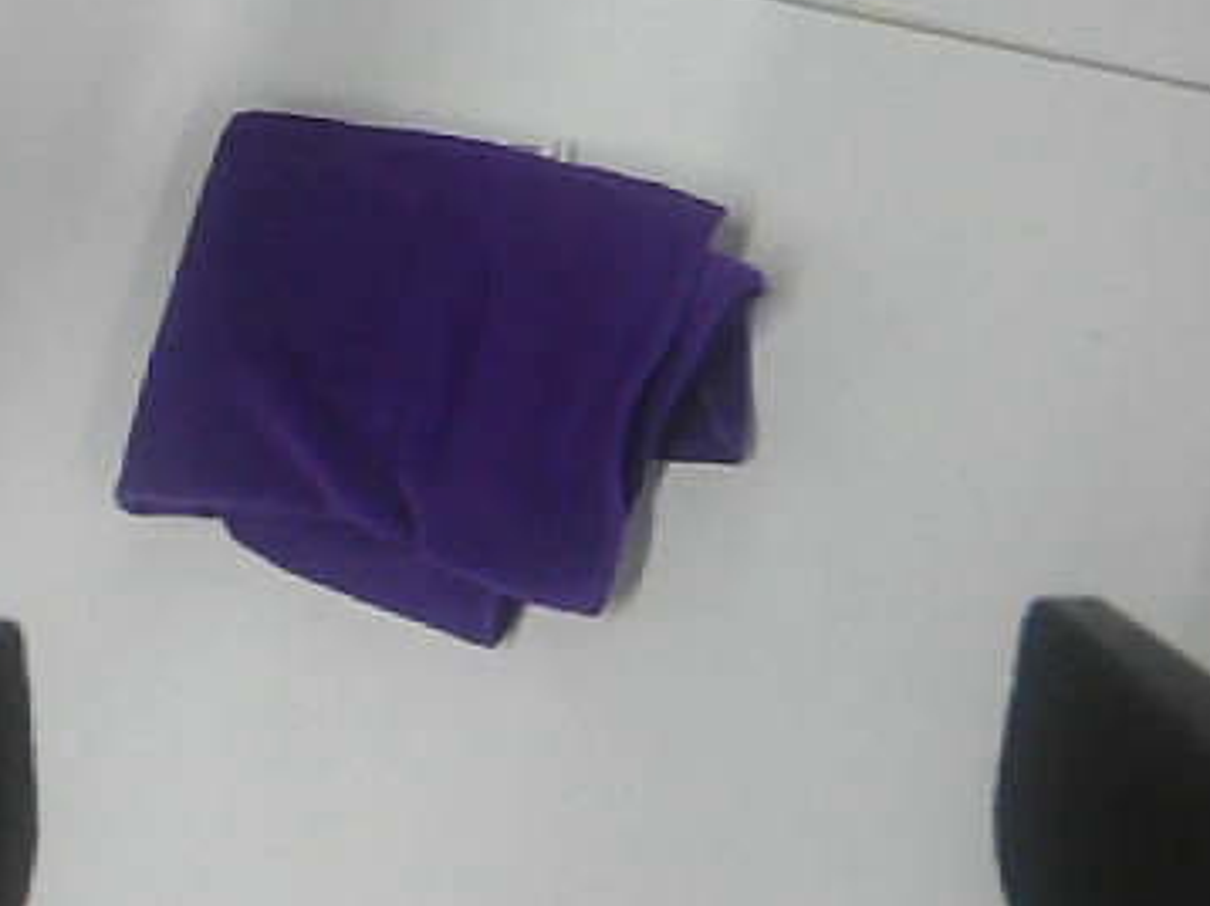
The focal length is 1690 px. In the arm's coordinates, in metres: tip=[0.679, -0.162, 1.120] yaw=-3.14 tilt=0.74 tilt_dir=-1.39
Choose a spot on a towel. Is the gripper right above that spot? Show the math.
Towel: at (444, 370)
Where the gripper would land: (691, 887)
Offset right in the picture ≈ -0.066 m
Offset up in the picture ≈ 0.142 m
Picture right, in the arm's axes = (cos(yaw), sin(yaw)) = (cos(-3.14), sin(-3.14)) = (-1.000, -0.002)
Picture up, in the arm's axes = (-sin(yaw), cos(yaw)) = (0.002, -1.000)
Move = offset right × picture right + offset up × picture up = -0.066 × (-1.000, -0.002) + 0.142 × (0.002, -1.000) = (0.066, -0.142) m
Target = tip + move = (0.679, -0.162) + (0.066, -0.142) = (0.745, -0.304) m
Length of the move = √(0.066² + (-0.142)²) = 0.157 m
Lined up (within 0.02 m)? 0.157 ≥ 0.02, so no
